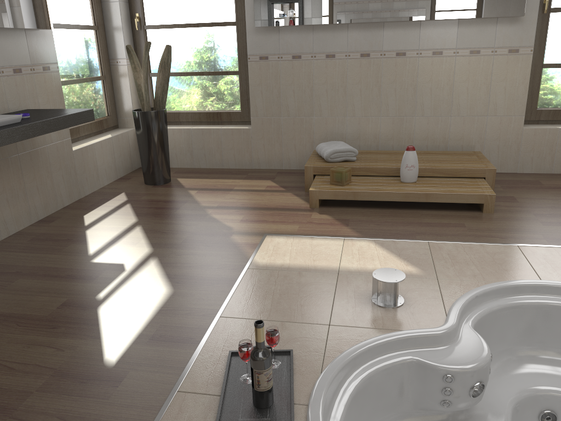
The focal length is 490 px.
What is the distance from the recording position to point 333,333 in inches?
79.9

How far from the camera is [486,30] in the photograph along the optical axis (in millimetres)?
4011

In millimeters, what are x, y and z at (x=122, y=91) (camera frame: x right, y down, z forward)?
(-1553, -1171, 4775)

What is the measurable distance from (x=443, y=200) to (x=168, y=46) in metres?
2.56

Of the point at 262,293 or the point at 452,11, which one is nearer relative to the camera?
the point at 262,293

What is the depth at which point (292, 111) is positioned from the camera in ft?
14.9

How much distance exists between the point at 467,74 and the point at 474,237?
1.83 meters

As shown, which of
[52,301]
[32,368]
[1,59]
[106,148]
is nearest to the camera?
[32,368]

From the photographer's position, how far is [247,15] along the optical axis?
432 cm

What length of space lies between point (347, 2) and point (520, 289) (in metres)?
2.79

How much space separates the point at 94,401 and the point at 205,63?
369 centimetres

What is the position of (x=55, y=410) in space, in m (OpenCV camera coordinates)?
(-0.76, 0.68, 1.64)

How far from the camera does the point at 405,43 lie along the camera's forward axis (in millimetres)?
4156

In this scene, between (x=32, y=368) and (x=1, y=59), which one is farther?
(x=1, y=59)

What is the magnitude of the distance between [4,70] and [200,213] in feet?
5.15

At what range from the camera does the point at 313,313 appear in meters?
2.18

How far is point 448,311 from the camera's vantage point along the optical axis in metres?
2.16

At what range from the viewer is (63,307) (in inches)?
90.6

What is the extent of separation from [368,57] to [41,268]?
309 cm

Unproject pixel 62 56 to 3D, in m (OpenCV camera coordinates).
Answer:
(-1.80, -1.27, 4.01)

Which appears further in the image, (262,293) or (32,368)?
(262,293)

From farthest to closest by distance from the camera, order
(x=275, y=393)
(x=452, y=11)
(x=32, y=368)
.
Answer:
(x=452, y=11)
(x=32, y=368)
(x=275, y=393)

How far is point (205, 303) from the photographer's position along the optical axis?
229 cm
